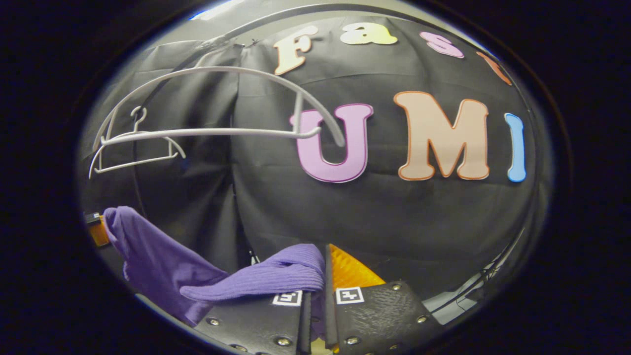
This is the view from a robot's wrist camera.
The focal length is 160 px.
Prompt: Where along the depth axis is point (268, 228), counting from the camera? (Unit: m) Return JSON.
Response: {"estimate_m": 0.637}

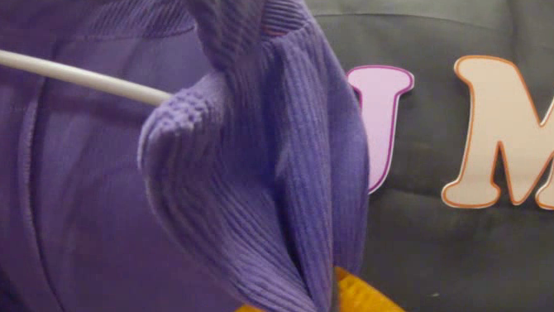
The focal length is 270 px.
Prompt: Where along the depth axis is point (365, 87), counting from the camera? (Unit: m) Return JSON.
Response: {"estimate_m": 0.448}

